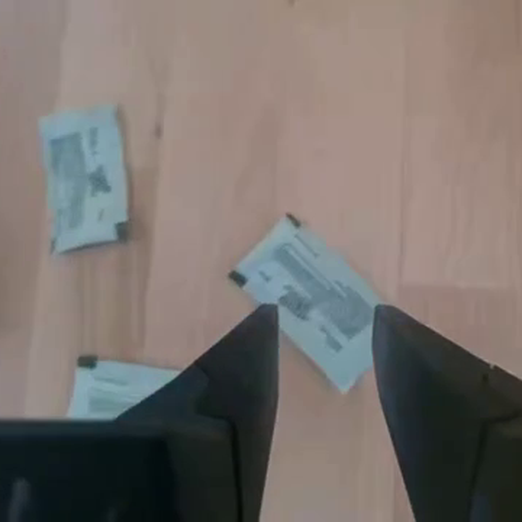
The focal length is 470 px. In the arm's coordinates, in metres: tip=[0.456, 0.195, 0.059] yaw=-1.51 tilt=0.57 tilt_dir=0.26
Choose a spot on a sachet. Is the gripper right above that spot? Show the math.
Sachet: at (309, 302)
Spot straight below the gripper: (330, 343)
Error right in the image ≈ -0.007 m
Error up in the image ≈ 0.014 m
Image right, in the arm's axes = (cos(yaw), sin(yaw)) = (cos(-1.51), sin(-1.51)) = (0.061, -0.998)
Image up, in the arm's axes = (-sin(yaw), cos(yaw)) = (0.998, 0.061)
Move = error right × image right + error up × image up = -0.007 × (0.061, -0.998) + 0.014 × (0.998, 0.061) = (0.014, 0.008) m
Target = tip + move = (0.456, 0.195) + (0.014, 0.008) = (0.470, 0.203) m
Length of the move = √(0.014² + 0.008²) = 0.016 m
Lined up (within 0.02 m)? 0.016 < 0.02, so yes
